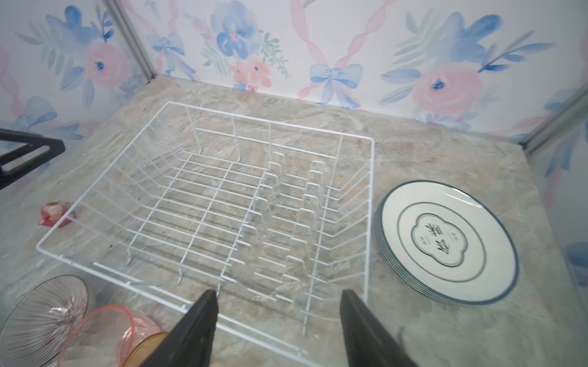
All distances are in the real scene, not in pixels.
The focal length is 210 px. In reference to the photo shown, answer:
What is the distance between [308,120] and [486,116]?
0.45 m

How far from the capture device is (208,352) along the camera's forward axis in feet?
0.27

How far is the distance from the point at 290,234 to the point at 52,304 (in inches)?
16.81

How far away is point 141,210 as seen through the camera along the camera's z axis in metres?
0.45

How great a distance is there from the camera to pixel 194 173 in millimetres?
496

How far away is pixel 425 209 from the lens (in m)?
0.38

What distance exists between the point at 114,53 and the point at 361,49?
77.0cm

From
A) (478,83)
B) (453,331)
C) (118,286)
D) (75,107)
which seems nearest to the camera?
(453,331)

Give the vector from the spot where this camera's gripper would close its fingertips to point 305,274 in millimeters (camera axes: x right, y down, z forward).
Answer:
(48, 99, 265)

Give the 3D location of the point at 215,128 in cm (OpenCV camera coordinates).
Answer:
(-17.7, -14.4, 58.2)

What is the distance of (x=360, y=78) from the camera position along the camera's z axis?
0.56 meters

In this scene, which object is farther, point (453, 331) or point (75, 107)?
point (75, 107)

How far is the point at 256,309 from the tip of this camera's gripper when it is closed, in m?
0.28

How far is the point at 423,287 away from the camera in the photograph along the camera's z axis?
296mm

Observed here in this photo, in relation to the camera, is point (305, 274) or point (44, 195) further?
point (44, 195)

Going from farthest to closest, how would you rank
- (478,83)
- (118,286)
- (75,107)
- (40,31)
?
1. (75,107)
2. (40,31)
3. (478,83)
4. (118,286)

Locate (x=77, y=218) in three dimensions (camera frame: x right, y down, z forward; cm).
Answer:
(-43.3, 7.0, 44.3)

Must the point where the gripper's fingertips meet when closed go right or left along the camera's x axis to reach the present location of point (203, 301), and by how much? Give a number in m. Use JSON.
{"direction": "left", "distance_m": 0.029}

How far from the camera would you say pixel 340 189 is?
45.1 centimetres

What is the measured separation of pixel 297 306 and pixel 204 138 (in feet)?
1.45

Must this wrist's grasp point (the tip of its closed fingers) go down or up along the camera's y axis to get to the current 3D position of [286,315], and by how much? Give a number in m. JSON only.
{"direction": "down", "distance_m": 0.147}

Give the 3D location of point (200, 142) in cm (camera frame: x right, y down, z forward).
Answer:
(-20.9, -10.2, 55.4)

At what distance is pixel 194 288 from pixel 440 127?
700 millimetres

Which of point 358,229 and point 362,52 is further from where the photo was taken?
point 362,52

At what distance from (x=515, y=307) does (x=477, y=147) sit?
1.108 ft

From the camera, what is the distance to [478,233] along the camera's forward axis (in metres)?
0.35

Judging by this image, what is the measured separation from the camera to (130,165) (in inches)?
20.46
